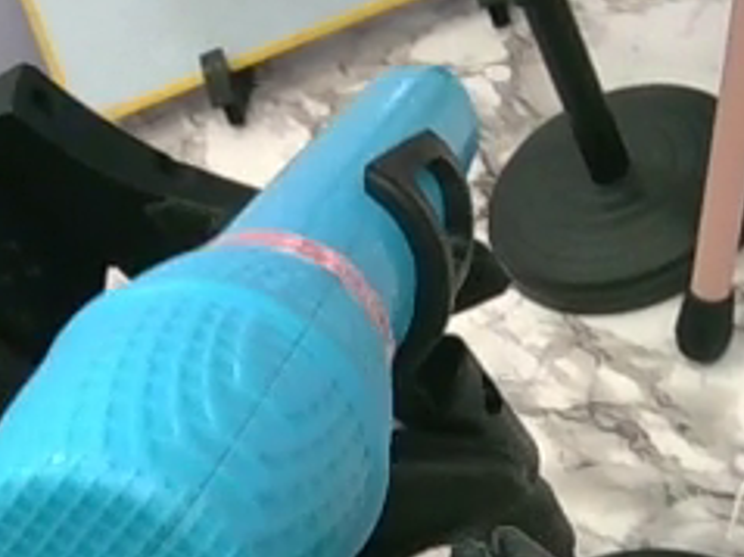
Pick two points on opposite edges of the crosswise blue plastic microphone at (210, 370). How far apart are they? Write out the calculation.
Real span ≈ 3.9 cm
Endpoints: (101, 298), (383, 486)
Span in the image = √((383 − 101)² + (486 − 298)²) = 339 px
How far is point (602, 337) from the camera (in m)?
0.47
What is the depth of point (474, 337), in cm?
50.2
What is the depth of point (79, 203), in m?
0.27
